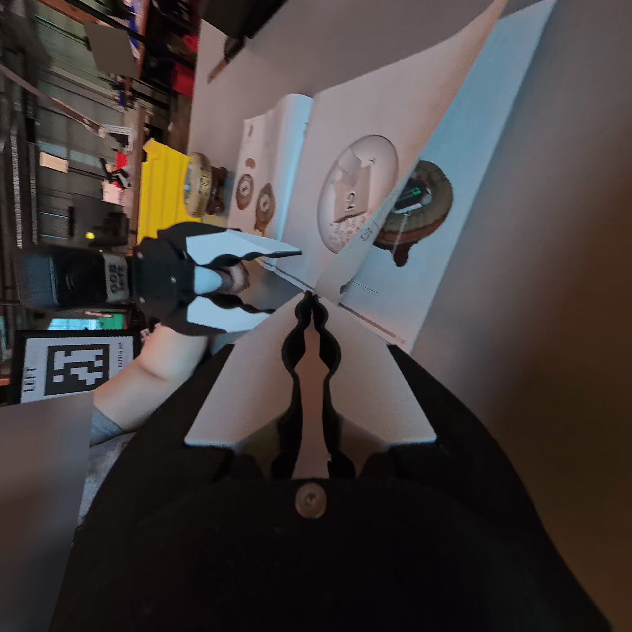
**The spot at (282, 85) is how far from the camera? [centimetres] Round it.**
31 cm.

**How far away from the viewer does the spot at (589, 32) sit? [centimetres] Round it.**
11 cm.

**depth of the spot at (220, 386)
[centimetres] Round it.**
8 cm.

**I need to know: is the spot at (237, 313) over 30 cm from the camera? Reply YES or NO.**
NO.

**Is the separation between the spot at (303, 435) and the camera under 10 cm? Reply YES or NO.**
NO.

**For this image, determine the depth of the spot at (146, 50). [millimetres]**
3210 mm.

